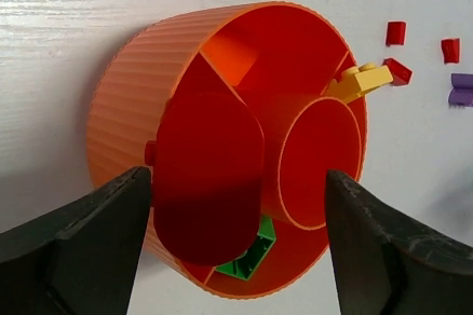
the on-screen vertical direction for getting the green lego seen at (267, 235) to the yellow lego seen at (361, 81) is up
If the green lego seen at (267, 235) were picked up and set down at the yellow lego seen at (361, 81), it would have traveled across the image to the right.
